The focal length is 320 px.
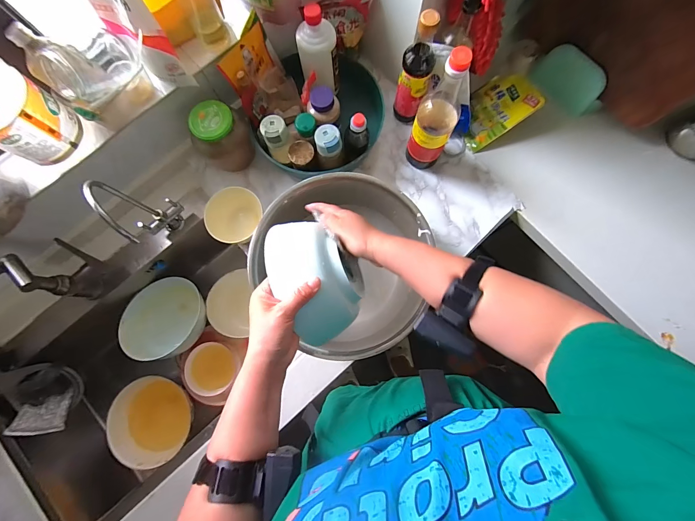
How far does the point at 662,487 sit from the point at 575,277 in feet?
2.02

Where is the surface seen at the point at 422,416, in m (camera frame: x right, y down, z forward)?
(0.085, 0.178, 0.360)

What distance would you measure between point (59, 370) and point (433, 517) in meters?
0.86

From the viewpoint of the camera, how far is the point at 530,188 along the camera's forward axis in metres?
0.80

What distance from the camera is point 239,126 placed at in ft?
2.14

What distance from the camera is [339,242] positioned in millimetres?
438

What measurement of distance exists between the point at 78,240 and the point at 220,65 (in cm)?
46.3

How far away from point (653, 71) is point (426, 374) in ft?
2.52

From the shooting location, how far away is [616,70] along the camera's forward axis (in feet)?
2.17

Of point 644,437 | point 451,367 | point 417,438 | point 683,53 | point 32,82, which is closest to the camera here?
point 644,437

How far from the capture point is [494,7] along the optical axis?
0.51 metres

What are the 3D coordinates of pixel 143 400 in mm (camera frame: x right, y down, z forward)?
(-547, 374, 847)

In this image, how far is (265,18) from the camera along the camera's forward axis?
1.984 ft

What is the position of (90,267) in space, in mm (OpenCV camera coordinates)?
(-510, 13, 628)

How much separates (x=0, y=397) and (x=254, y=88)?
0.82 m

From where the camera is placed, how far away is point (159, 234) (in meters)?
0.71

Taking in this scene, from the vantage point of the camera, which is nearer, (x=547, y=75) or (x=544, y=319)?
(x=544, y=319)

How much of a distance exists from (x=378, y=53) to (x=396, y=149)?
0.24m

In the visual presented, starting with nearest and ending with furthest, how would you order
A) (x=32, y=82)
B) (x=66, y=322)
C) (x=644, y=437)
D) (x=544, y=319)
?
1. (x=644, y=437)
2. (x=544, y=319)
3. (x=32, y=82)
4. (x=66, y=322)

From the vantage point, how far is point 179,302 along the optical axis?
0.79m

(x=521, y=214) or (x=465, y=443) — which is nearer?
(x=465, y=443)

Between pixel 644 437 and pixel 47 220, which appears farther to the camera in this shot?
pixel 47 220

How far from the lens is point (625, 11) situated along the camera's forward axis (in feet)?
1.95
